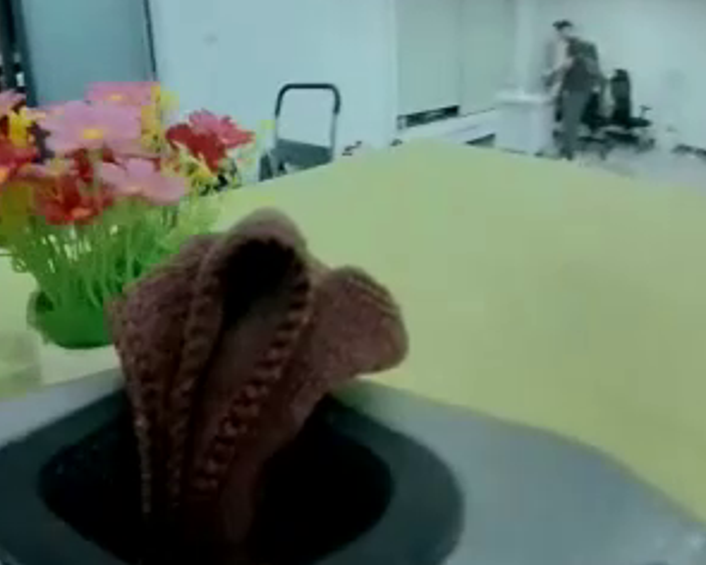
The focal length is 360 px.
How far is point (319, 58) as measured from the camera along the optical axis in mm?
2708

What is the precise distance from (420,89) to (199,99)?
277.1cm

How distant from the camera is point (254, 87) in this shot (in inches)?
94.89

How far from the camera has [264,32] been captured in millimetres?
2245

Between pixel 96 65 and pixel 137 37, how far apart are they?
1.249 feet

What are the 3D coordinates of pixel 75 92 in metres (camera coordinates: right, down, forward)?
(-1.846, -1.250, 1.728)

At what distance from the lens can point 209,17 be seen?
1.903 m

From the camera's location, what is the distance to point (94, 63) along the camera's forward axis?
1724 mm

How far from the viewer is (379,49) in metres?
3.125

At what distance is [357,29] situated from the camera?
9.366ft

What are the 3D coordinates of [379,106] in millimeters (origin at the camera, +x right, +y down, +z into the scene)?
(340, -1707, 3425)

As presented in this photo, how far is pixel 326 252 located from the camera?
0.409m

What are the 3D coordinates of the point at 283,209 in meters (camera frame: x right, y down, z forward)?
(-0.094, -0.100, 0.497)

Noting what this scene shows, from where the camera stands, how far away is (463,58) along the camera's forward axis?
4337 mm
